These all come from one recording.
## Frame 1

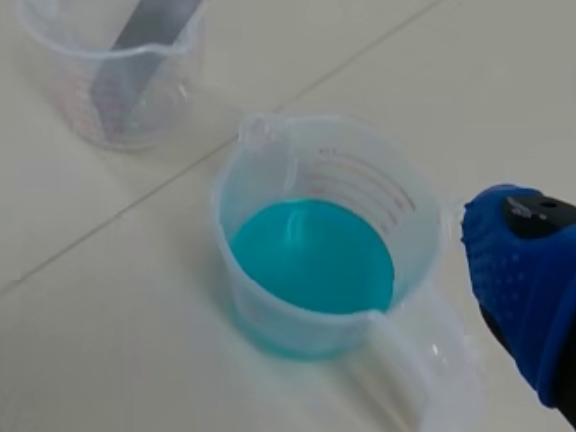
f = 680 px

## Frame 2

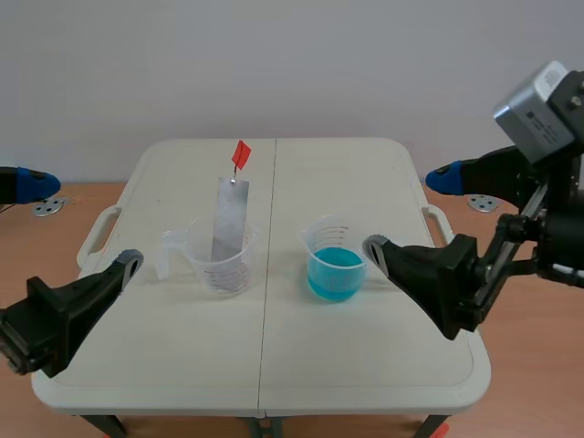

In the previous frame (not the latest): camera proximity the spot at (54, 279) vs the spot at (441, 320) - The spot at (441, 320).
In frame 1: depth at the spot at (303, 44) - 43 cm.
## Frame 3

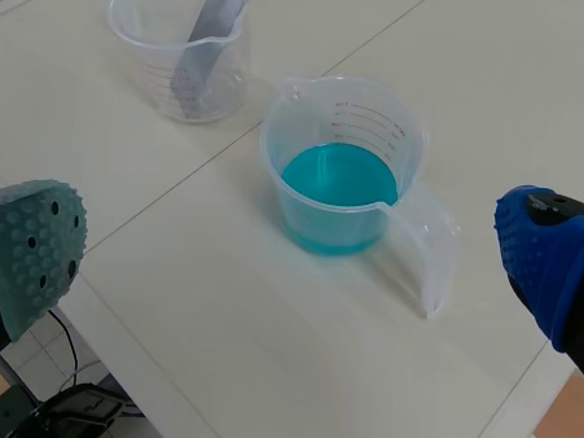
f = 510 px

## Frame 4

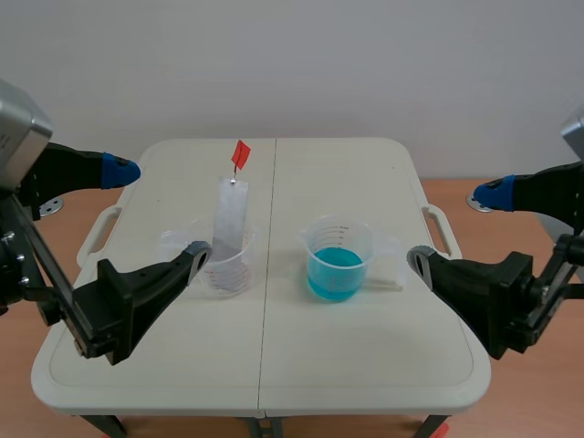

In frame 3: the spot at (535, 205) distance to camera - 10 cm.
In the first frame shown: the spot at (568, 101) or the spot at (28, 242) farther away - The spot at (568, 101).
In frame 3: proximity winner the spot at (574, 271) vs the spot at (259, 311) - The spot at (574, 271).
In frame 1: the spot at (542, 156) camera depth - 40 cm.
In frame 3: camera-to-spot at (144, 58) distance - 33 cm.
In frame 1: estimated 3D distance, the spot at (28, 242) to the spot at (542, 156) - 29 cm.
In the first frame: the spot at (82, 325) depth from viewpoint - 33 cm.
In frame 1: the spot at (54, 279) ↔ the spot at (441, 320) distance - 19 cm.
